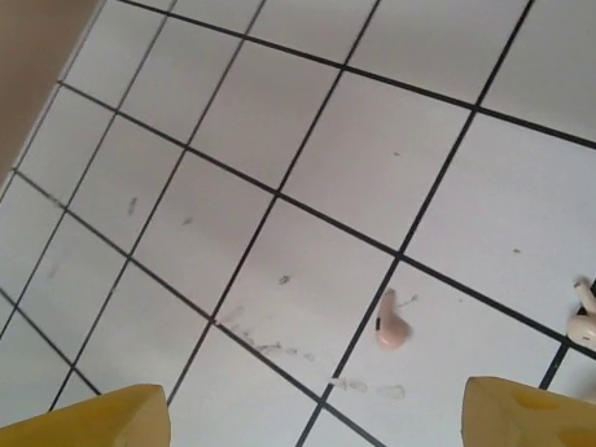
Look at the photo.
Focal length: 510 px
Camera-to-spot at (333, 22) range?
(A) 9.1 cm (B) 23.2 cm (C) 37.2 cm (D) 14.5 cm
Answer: (C)
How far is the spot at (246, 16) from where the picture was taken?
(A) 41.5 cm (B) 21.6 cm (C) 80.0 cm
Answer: (A)
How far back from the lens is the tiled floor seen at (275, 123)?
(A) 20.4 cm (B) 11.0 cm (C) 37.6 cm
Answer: (C)
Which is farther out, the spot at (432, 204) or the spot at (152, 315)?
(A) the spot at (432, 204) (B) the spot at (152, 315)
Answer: (B)
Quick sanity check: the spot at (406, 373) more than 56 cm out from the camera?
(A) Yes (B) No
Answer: (B)
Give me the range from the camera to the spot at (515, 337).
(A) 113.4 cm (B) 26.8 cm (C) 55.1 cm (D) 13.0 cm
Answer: (B)
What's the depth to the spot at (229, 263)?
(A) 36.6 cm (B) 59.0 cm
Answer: (A)
